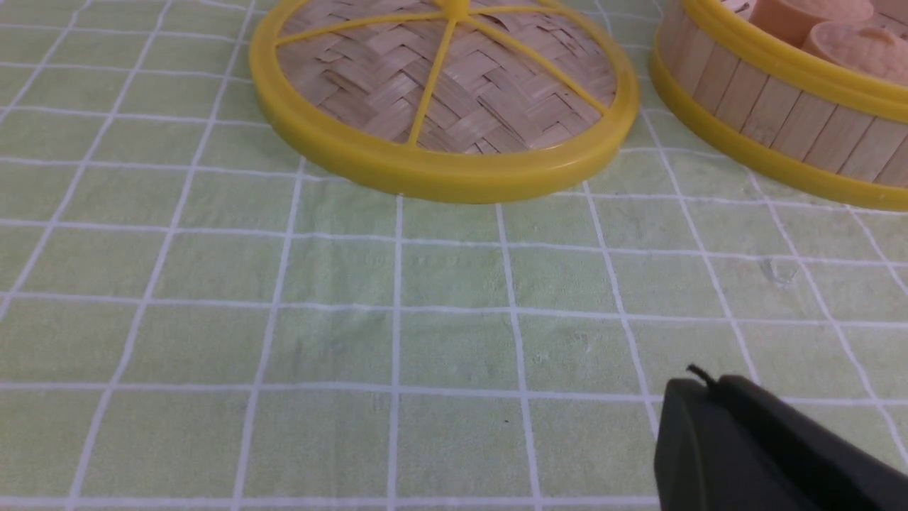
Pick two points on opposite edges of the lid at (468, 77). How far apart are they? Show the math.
Actual span ≈ 18.1 cm
Endpoints: (285, 77), (614, 77)
Span in pixels = 614 - 285 = 329 px
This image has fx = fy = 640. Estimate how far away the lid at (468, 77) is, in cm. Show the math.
Depth = focal length * actual span / span in pixels = 640 * 18.1 / 329 = 35.2 cm
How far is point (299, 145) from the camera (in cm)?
30.8
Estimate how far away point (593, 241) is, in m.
0.298
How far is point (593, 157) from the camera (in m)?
0.320
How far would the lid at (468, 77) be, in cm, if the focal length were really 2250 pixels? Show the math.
Depth = focal length * actual span / span in pixels = 2250 * 18.1 / 329 = 123.8 cm
